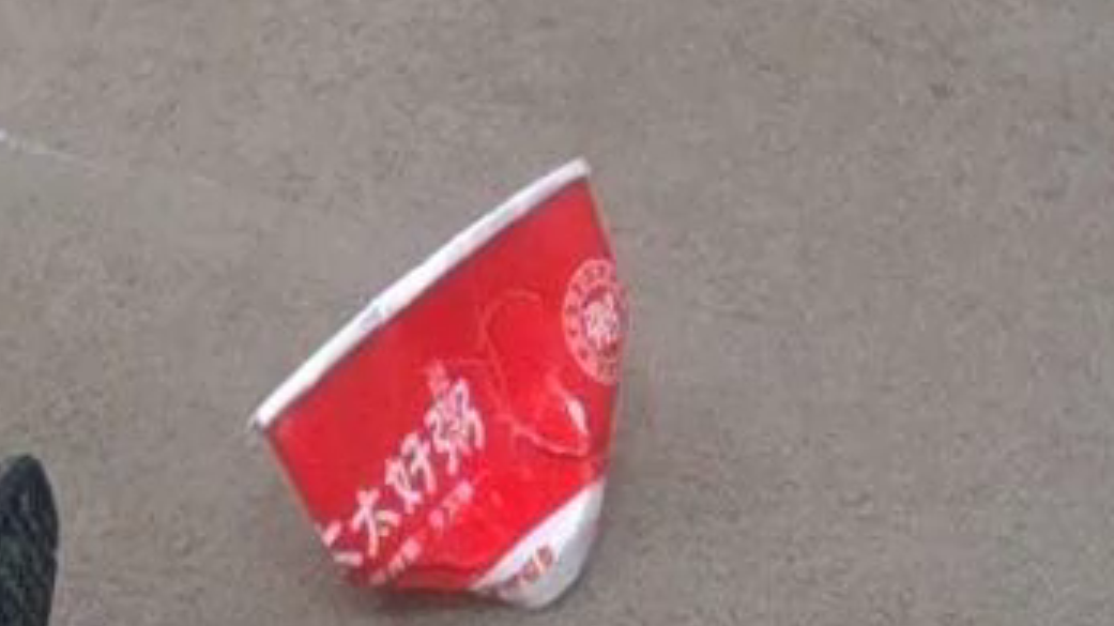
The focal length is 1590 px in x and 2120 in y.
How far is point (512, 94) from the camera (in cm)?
83.1
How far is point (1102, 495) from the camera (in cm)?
64.7
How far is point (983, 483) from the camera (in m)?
0.65
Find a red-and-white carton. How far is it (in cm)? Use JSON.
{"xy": [457, 415], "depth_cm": 57.5}
